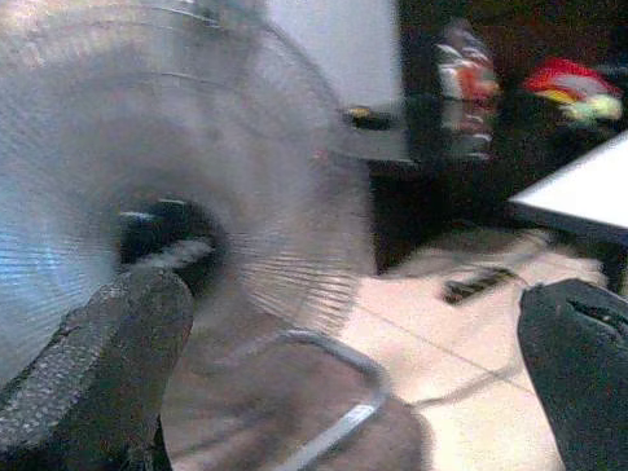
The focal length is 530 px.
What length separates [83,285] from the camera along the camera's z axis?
1.309 feet

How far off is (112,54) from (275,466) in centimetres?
44.0

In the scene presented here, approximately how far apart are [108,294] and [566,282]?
0.078 m

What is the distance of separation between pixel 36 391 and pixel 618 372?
75 mm

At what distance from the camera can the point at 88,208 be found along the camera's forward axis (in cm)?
39.7

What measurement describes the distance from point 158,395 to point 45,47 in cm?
36.6

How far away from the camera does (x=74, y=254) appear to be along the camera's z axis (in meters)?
0.397

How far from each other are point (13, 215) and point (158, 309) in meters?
0.353

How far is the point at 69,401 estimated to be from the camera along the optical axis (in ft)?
0.198

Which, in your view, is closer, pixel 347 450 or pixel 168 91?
pixel 168 91

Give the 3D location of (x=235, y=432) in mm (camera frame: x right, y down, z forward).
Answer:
(-94, 235, 621)

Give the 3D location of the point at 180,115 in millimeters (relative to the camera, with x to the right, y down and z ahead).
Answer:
(-103, -93, 412)

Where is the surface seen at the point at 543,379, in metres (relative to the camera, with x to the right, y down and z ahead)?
(0.041, 0.026, 0.093)

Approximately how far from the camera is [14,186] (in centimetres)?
37.7

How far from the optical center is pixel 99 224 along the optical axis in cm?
40.0

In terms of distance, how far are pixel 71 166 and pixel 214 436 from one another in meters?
0.375

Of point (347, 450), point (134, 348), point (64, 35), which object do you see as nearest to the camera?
point (134, 348)

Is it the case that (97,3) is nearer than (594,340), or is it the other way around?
(594,340)

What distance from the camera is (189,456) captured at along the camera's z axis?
60.3cm

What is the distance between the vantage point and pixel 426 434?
2.029 ft

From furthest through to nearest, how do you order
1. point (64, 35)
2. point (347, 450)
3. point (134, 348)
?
1. point (347, 450)
2. point (64, 35)
3. point (134, 348)

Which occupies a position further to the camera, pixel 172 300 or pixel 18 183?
pixel 18 183

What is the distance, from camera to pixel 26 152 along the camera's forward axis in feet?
1.237
